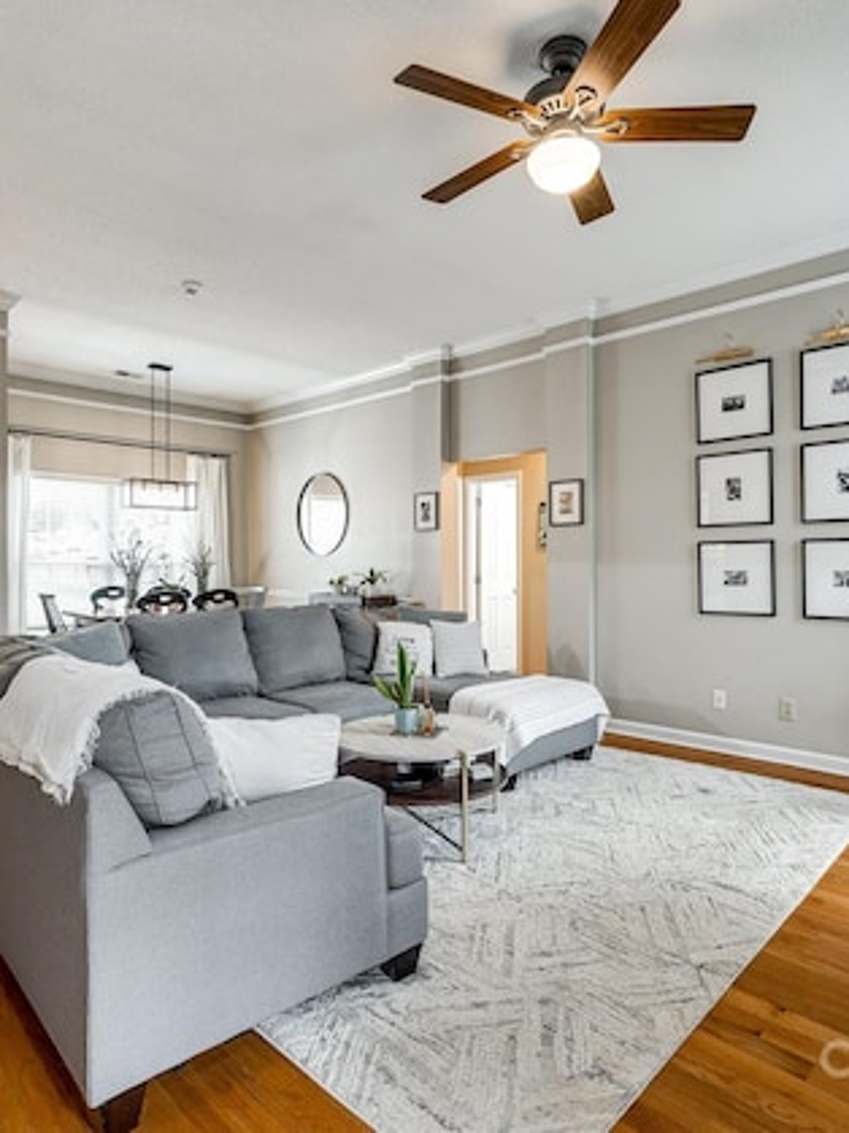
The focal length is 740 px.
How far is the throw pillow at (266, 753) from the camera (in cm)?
195.6
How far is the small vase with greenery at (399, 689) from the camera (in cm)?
305.7
